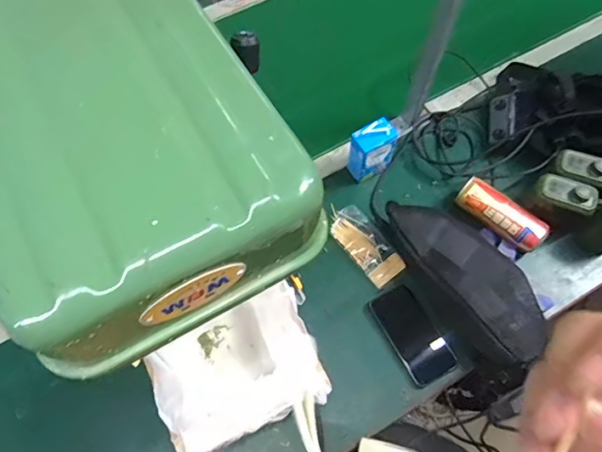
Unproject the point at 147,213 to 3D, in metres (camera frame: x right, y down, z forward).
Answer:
(-0.060, -0.005, 0.188)

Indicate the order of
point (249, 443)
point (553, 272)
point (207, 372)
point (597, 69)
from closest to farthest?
point (207, 372)
point (249, 443)
point (553, 272)
point (597, 69)

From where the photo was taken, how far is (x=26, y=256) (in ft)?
0.587

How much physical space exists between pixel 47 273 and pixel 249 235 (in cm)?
7.6

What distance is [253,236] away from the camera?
0.198 m

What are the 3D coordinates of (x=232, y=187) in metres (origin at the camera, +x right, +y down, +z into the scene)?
(-0.028, -0.016, 0.197)

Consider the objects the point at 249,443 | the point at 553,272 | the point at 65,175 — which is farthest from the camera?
the point at 553,272

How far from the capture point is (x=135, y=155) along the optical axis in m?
0.199

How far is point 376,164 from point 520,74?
1.187 ft

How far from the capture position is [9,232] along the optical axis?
0.183m

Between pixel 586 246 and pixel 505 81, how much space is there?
0.348 m

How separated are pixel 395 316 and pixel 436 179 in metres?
0.261

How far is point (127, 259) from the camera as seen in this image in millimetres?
180

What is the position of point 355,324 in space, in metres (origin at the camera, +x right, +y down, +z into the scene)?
(0.086, 0.154, 0.750)

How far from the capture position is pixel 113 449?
664mm

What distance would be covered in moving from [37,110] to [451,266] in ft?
2.024

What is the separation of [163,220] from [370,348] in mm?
603

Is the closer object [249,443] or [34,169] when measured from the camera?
[34,169]

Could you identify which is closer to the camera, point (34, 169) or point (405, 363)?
point (34, 169)

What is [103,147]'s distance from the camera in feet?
0.655

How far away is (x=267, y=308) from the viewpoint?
0.544 m

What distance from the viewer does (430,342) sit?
0.726 metres

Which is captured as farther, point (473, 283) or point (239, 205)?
point (473, 283)
